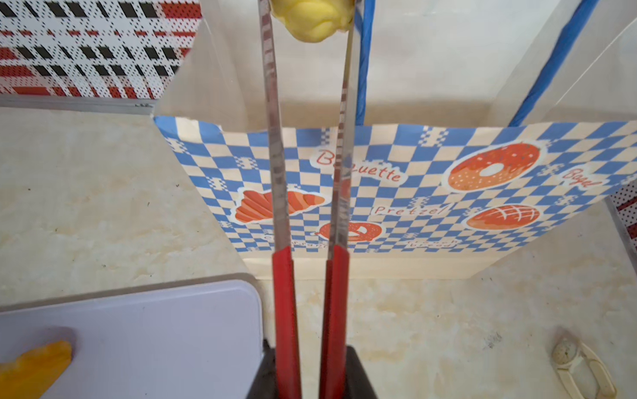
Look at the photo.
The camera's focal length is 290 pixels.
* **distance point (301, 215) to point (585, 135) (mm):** 159
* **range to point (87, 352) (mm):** 328
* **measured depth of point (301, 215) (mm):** 207
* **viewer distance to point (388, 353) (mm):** 336
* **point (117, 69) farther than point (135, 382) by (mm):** 198
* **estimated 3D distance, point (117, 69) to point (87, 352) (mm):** 436
